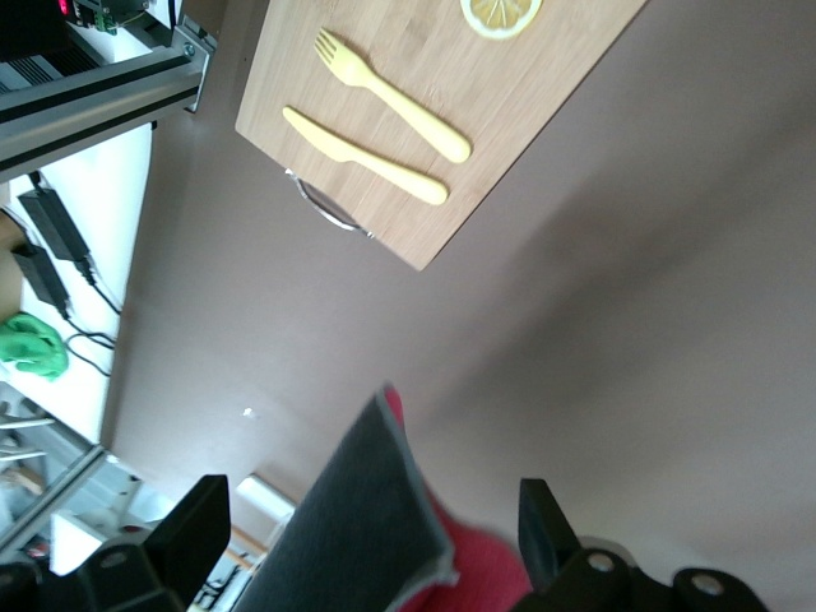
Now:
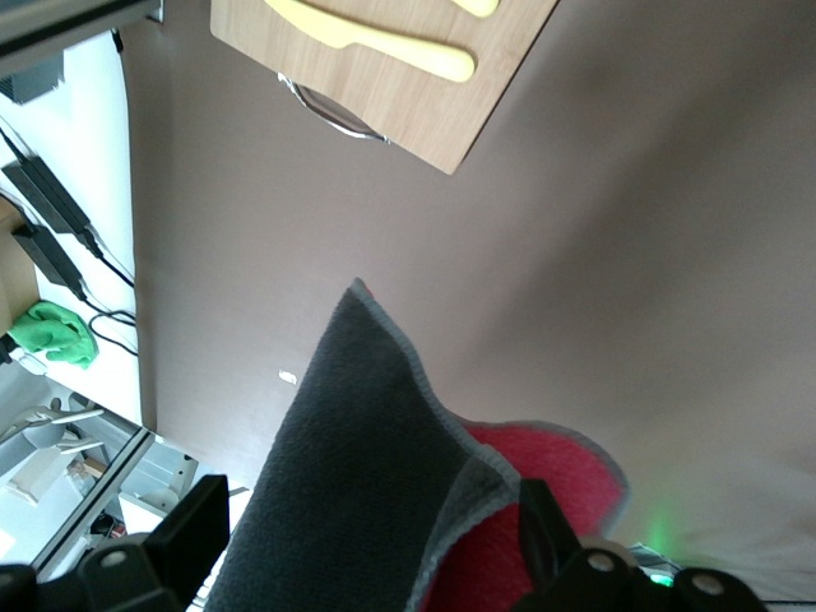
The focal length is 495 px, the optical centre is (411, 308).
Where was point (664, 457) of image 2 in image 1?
[585, 530]
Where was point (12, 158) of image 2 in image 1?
[29, 189]
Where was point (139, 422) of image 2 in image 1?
[95, 440]
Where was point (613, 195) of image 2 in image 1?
[550, 307]
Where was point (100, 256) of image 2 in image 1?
[92, 284]
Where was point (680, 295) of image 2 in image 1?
[600, 393]
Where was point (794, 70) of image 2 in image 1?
[683, 242]
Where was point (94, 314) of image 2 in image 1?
[74, 333]
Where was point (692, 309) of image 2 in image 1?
[610, 406]
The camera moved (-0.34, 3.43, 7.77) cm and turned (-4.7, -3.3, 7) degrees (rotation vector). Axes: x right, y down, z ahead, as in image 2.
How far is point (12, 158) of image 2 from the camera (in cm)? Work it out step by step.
Match in image 1: (29, 189)
Lens distortion: small
Without the rotation = (29, 189) rotated by (4.7, 3.3, -7) degrees = (52, 196)
Parallax in x = 52 - 12 = 40 px
Pixels from centre = 52 - 411 = -359 px
Depth = (focal length · move right - pixels from centre · move ahead) / parallax = (495 · (-0.34) - (-359) · 7.77) / 40 = (-168.3 - (-2789.43)) / 40 = 2621.13 / 40 = 65.5 cm
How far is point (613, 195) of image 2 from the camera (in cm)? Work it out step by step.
Match in image 1: (550, 307)
Lens distortion: small
Without the rotation = (550, 307) rotated by (4.7, 3.3, -7) degrees = (578, 247)
Parallax in y = 247 - 195 = 52 px
Pixels from centre = 247 - 308 = -61 px
Depth = (focal length · move down - pixels from centre · move ahead) / parallax = (495 · 3.43 - (-61) · 7.77) / 52 = (1697.85 - (-473.97)) / 52 = 2171.82 / 52 = 41.8 cm
